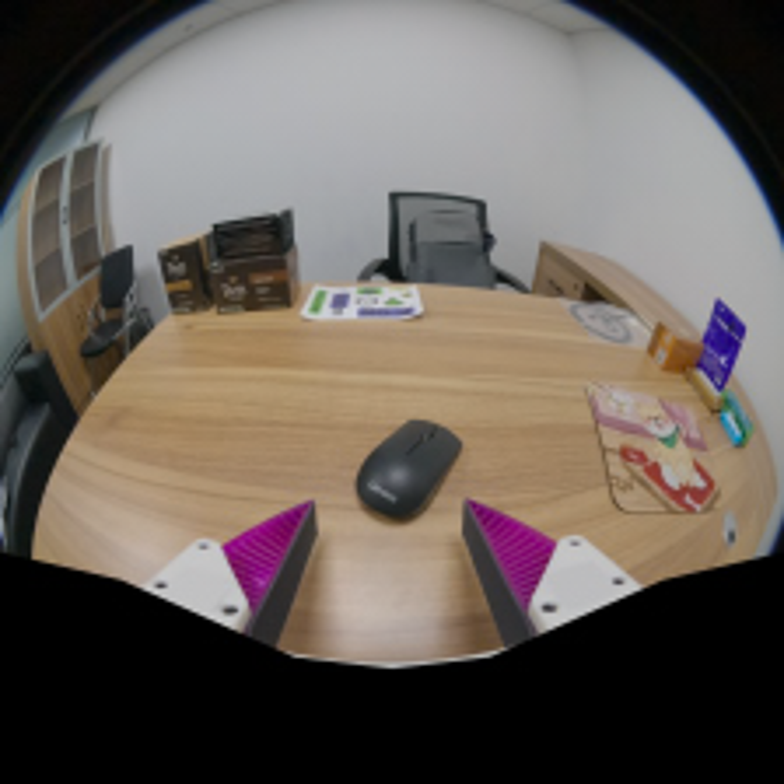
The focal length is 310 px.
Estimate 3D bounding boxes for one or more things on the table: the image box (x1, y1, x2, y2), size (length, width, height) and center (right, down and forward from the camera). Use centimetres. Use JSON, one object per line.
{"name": "black computer mouse", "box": [357, 420, 462, 518], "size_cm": [9.5, 5.5, 3.1], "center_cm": [1.6, 6.3, 24.6]}

